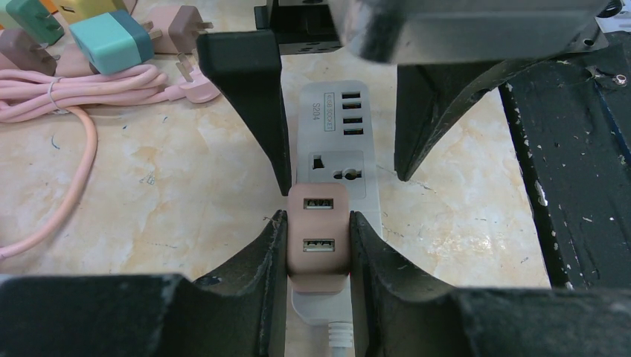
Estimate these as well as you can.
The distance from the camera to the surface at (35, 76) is 26.9 cm.
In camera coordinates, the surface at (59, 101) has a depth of 26.2 cm.
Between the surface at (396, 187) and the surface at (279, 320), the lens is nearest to the surface at (279, 320).
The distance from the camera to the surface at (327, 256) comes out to 12.2 cm.
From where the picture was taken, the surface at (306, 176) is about 19.3 cm away.
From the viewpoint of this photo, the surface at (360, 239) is 10.9 cm away.
